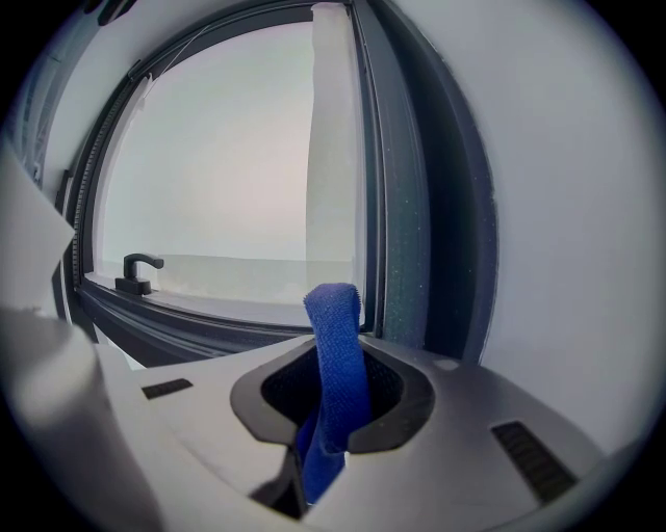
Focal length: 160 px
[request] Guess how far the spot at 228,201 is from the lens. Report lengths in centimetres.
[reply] It's about 17 cm away.
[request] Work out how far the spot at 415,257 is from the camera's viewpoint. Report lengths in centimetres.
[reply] Approximately 8 cm.
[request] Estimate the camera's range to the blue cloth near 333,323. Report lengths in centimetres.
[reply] Roughly 7 cm.
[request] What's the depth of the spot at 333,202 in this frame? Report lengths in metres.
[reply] It's about 0.16 m away.
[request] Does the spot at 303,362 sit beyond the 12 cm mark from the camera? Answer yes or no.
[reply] No.
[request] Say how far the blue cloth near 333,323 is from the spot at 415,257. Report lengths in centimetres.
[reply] Around 6 cm.
